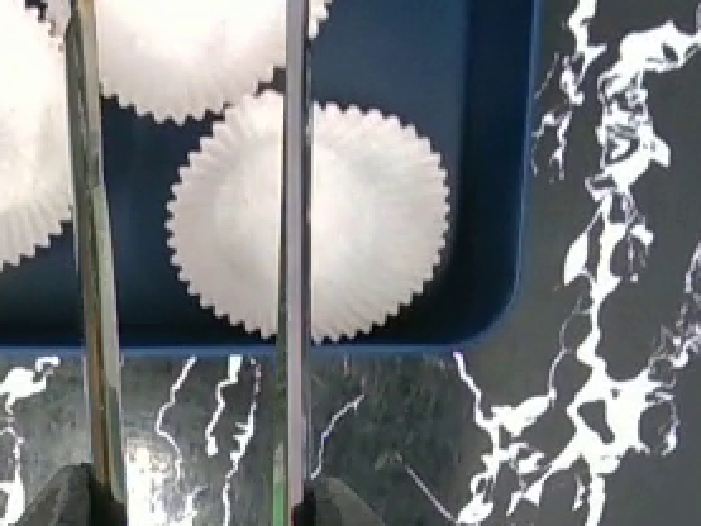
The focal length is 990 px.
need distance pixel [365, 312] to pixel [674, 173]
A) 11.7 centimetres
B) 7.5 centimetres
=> A)
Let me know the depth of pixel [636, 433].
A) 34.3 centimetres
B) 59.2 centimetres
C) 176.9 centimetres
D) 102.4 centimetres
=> A)
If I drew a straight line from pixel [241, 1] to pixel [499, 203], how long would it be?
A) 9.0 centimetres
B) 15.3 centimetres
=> A)
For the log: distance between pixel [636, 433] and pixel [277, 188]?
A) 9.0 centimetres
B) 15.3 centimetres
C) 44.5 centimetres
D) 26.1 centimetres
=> B)
